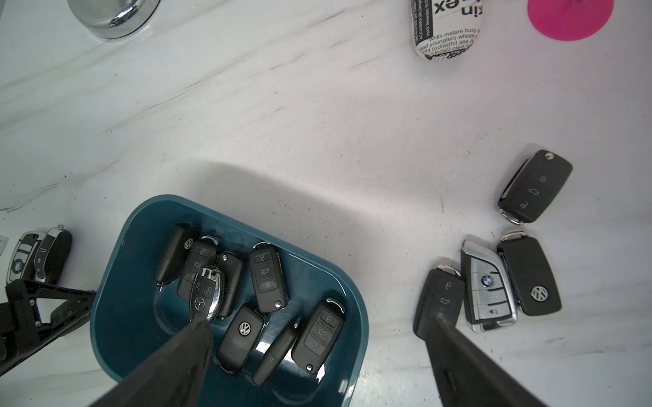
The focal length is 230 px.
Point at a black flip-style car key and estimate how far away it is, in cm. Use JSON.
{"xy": [268, 277], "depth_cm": 23.6}
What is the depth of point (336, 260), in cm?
24.8
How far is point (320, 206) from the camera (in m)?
0.259
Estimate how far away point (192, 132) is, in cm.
29.6
